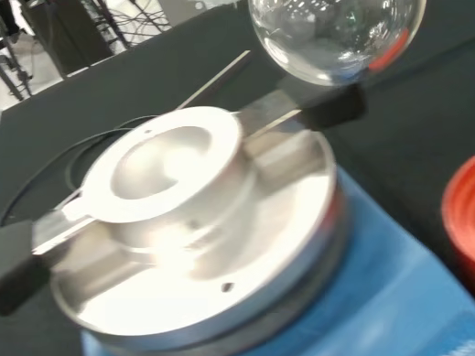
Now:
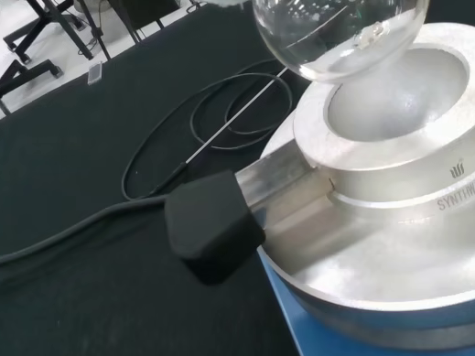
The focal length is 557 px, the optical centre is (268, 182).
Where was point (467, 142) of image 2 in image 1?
[198, 201]
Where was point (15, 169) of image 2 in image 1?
out of view
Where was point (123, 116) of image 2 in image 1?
[9, 163]
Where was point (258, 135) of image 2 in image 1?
hidden
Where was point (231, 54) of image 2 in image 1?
[116, 108]
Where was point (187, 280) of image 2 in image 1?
[36, 320]
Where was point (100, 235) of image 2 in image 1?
out of view
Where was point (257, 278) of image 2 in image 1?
hidden
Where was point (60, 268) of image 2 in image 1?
out of view
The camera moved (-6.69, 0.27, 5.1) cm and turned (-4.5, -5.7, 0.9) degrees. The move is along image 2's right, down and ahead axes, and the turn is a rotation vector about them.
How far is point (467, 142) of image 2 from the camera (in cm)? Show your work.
In image 1: (198, 201)
Lens distortion: small
With the camera's turn undone = (198, 201) rotated by (4.5, 5.7, -0.9) degrees = (254, 158)
Disparity in x = 254 − 467 = -213 px
Pixels from centre = 254 − 268 = -14 px
Depth = (focal length × move right − pixels from centre × move ahead) ÷ disparity = (557 × (-6.69) − (-14) × 5.1) ÷ (-213) = (-3726.33 − (-71.4)) ÷ (-213) = -3654.93 ÷ (-213) = 17.2 cm
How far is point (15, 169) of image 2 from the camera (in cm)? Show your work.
In image 1: out of view, so can't triangulate
Depth ≈ 58.6 cm
